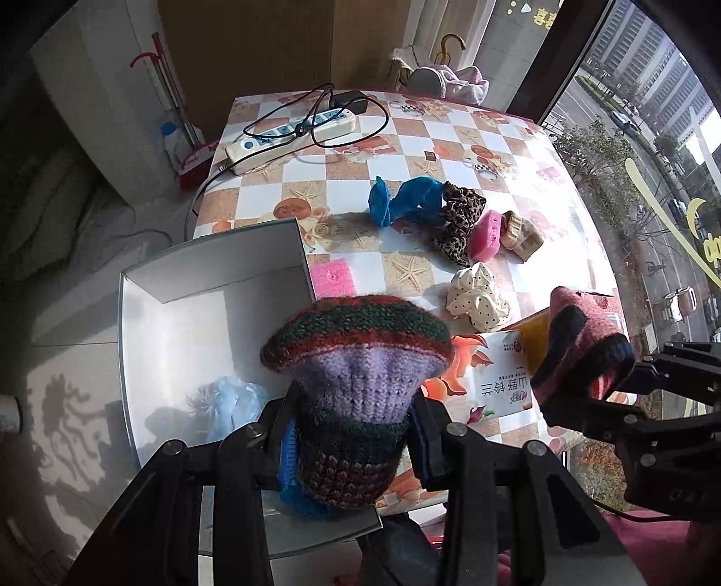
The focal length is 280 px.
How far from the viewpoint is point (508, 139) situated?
0.47 meters

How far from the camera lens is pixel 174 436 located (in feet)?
0.80

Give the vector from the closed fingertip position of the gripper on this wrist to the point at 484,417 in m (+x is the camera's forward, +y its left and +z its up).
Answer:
(0.107, -0.129, -0.075)

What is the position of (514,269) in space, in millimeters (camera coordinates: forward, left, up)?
(366, -243, 56)

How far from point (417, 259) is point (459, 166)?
0.22 metres

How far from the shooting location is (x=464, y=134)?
0.46 metres

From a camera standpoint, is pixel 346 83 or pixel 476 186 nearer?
pixel 476 186

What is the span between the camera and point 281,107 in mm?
432

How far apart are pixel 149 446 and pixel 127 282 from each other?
0.17 meters

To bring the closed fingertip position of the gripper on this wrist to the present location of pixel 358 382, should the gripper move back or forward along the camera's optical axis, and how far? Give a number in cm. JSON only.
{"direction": "back", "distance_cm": 5.4}

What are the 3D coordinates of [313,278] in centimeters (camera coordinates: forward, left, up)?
(31.3, 4.6, 3.3)

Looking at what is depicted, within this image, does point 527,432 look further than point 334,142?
No

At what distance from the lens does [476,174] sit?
0.42m

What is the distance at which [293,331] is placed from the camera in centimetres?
7.7

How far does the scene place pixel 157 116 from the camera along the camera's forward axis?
0.74 m

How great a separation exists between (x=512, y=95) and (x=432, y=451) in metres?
1.02

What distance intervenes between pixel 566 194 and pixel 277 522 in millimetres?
761

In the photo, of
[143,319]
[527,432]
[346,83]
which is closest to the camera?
[143,319]

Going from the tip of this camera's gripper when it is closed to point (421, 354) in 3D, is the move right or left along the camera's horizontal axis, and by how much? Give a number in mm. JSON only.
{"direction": "right", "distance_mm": 20}

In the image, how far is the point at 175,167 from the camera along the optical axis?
953mm

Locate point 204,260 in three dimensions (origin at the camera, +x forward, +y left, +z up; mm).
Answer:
(258, 157, 49)

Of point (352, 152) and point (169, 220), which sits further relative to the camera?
point (169, 220)

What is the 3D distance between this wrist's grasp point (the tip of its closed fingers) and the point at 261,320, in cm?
20.9

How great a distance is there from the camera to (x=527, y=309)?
1.143 feet

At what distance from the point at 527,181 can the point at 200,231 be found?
0.59 metres

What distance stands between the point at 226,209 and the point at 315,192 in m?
0.13

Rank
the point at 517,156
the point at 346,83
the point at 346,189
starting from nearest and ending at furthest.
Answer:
the point at 346,189 < the point at 517,156 < the point at 346,83
